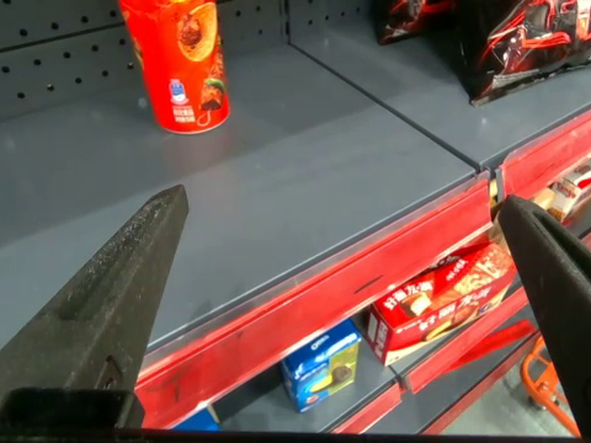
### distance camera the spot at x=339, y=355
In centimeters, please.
About 52.7 centimeters.

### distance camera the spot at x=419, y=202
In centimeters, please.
About 28.5 centimeters.

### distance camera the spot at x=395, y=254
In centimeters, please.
About 27.5 centimeters.

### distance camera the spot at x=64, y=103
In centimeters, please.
About 38.1 centimeters.

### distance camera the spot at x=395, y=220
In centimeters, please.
About 27.2 centimeters.

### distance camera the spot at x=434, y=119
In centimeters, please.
About 35.7 centimeters.

